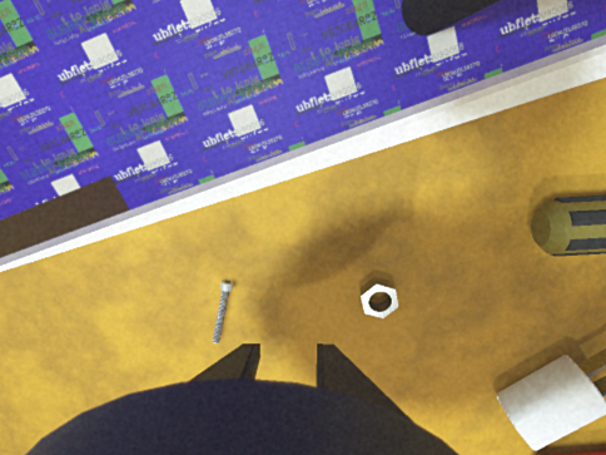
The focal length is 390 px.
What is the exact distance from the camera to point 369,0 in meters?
0.688

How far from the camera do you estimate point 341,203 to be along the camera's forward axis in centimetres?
13.7

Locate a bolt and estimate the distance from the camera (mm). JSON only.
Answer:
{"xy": [222, 310], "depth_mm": 149}

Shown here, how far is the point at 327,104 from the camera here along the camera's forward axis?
0.746 meters

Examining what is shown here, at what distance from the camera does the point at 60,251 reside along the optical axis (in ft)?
0.486

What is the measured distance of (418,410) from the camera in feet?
0.547

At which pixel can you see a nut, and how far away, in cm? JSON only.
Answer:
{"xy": [381, 306], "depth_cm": 14.7}

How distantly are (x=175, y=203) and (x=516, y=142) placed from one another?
0.393 ft

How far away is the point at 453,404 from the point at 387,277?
0.072 meters

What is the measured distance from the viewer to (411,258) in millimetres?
143

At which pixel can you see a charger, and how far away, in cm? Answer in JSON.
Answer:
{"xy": [562, 396], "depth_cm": 13.9}

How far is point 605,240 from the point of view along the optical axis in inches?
4.64

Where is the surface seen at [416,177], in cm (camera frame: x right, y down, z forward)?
(4.0, -1.7, 13.3)

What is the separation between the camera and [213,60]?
2.399 ft

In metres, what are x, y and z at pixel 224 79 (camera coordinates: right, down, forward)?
(-0.141, -0.271, 0.740)
